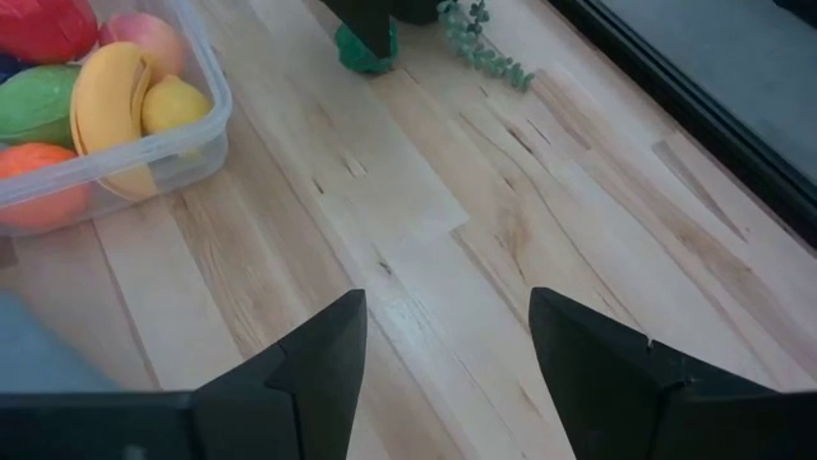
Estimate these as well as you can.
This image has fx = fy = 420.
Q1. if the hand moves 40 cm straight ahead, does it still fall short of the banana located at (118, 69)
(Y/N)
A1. N.

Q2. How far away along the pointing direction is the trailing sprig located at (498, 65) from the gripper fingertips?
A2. 30 cm.

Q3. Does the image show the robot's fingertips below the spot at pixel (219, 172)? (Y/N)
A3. Y.

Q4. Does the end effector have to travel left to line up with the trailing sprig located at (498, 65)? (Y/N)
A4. N.

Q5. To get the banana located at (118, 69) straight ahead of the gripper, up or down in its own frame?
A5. Up.

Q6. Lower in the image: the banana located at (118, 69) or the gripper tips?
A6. The gripper tips.

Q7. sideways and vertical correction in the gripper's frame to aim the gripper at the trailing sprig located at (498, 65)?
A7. Right 7 cm / up 7 cm.

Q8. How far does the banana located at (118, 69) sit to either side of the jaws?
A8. Left 18 cm.

